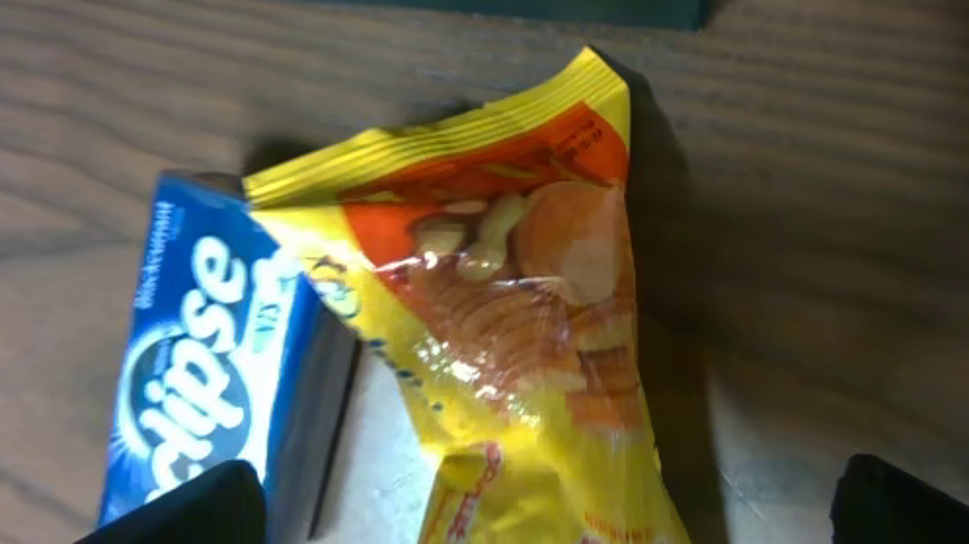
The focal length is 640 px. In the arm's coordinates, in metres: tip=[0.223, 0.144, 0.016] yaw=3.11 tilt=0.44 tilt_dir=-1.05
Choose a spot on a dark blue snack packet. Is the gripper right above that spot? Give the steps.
Dark blue snack packet: at (240, 353)
Going straight down, the gripper lands at: (548, 499)
Gap right in the picture ≈ -0.059 m
Gap up in the picture ≈ 0.019 m
Picture right, in the arm's axes = (cos(yaw), sin(yaw)) = (cos(3.11), sin(3.11)) = (-1.000, 0.032)
Picture up, in the arm's axes = (-sin(yaw), cos(yaw)) = (-0.032, -1.000)
Move = gap right × picture right + gap up × picture up = -0.059 × (-1.000, 0.032) + 0.019 × (-0.032, -1.000) = (0.058, -0.021) m
New position = tip + move = (0.223, 0.144) + (0.058, -0.021) = (0.281, 0.123) m
Distance to move = √(0.058² + (-0.021)²) = 0.062 m
Lined up (within 0.02 m)? 0.062 ≥ 0.02, so no
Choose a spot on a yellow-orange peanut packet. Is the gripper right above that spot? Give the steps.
Yellow-orange peanut packet: at (453, 221)
Going straight down, the gripper lands at: (548, 499)
Gap right in the picture ≈ -0.012 m
Gap up in the picture ≈ 0.043 m
Picture right, in the arm's axes = (cos(yaw), sin(yaw)) = (cos(3.11), sin(3.11)) = (-1.000, 0.032)
Picture up, in the arm's axes = (-sin(yaw), cos(yaw)) = (-0.032, -1.000)
Move = gap right × picture right + gap up × picture up = -0.012 × (-1.000, 0.032) + 0.043 × (-0.032, -1.000) = (0.011, -0.043) m
New position = tip + move = (0.223, 0.144) + (0.011, -0.043) = (0.234, 0.101) m
Distance to move = √(0.011² + (-0.043)²) = 0.044 m
Lined up (within 0.02 m)? 0.044 ≥ 0.02, so no
